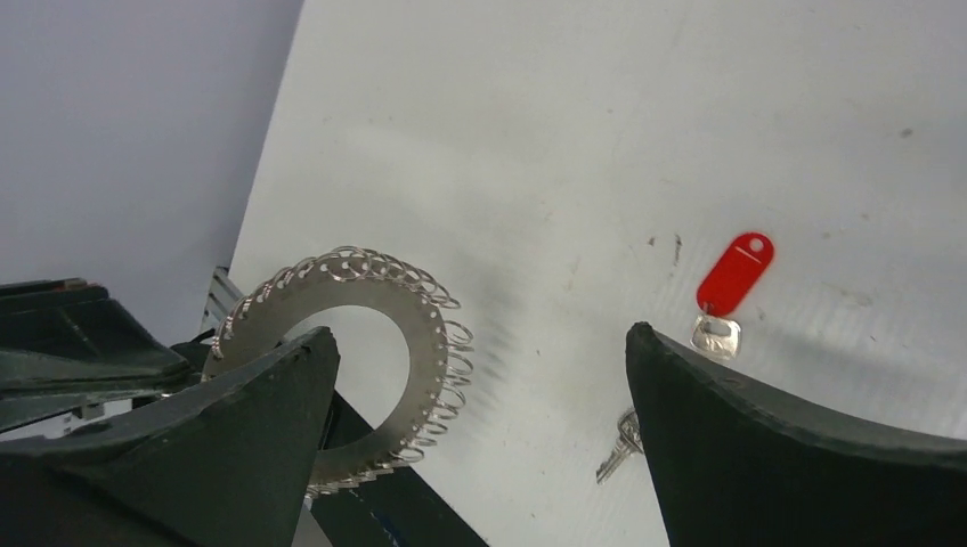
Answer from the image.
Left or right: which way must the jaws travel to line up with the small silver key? right
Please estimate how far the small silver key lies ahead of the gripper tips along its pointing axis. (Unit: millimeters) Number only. 19
